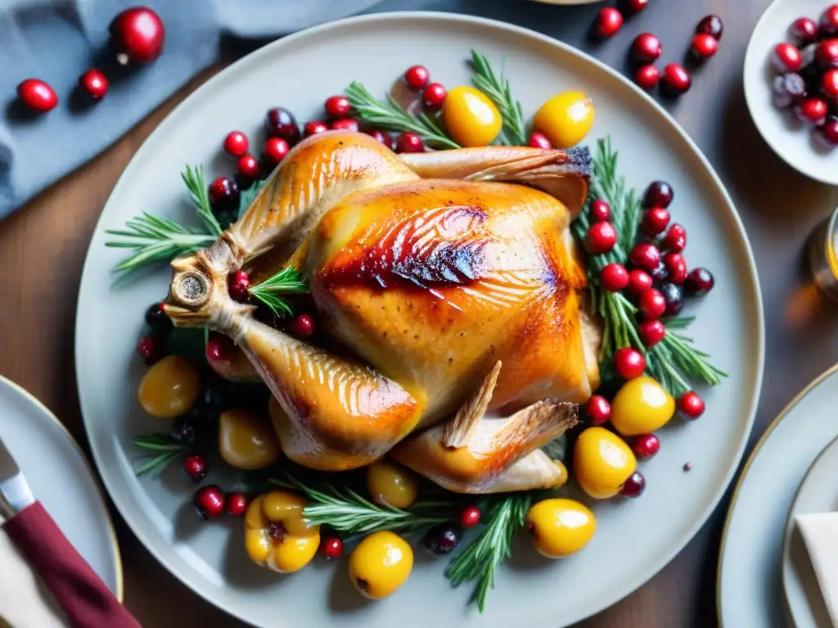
From the camera's point of view, is the cranberry on table at pixel x=137, y=35 more than 170 centimeters away? Format: JSON
Answer: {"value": false}
which of the roasted turkey at pixel x=414, y=306 and the point at x=227, y=100 does the camera see from farther away
Format: JSON
Answer: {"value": "point at x=227, y=100"}
How far back from the lens is the rosemary sprig at pixel x=364, y=510? Give it in cm. Format: JSON
Answer: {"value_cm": 67.8}
